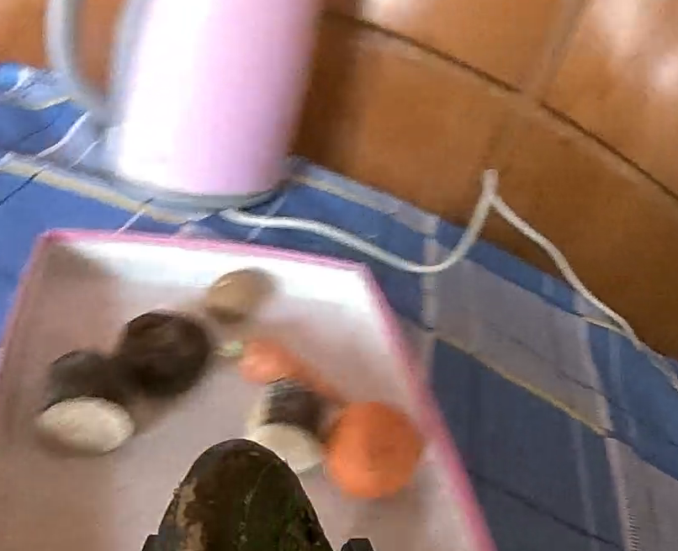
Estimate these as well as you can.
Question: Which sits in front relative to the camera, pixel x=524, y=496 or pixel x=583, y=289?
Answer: pixel x=524, y=496

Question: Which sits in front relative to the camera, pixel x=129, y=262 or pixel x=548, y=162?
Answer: pixel x=129, y=262

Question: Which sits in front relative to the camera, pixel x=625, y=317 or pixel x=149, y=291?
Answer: pixel x=149, y=291

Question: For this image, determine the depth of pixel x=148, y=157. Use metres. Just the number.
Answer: 0.345

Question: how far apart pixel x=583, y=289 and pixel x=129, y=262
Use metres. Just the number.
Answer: 0.439

